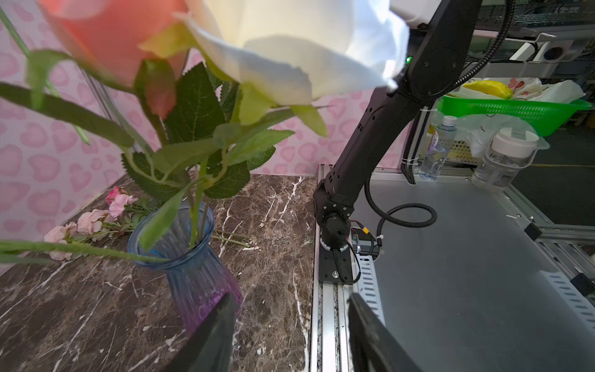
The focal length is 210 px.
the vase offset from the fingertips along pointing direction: 0.139 m
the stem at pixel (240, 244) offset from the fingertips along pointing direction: 0.334 m
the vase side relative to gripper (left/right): left
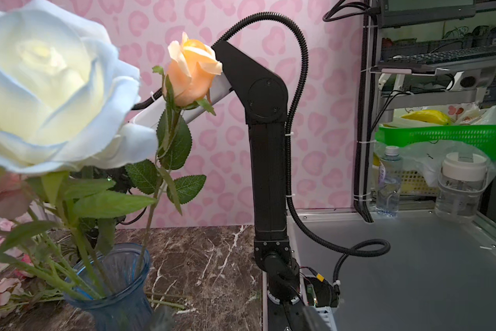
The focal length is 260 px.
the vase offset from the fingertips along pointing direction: 0.144 m
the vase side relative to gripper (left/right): left
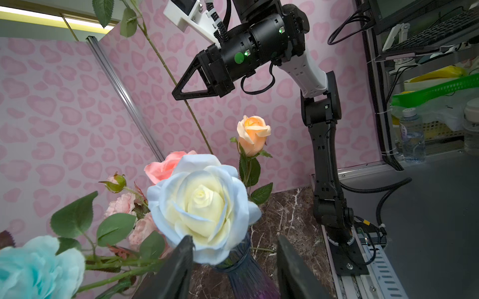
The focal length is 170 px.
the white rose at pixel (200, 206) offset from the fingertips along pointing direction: 0.030 m
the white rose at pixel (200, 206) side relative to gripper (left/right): left
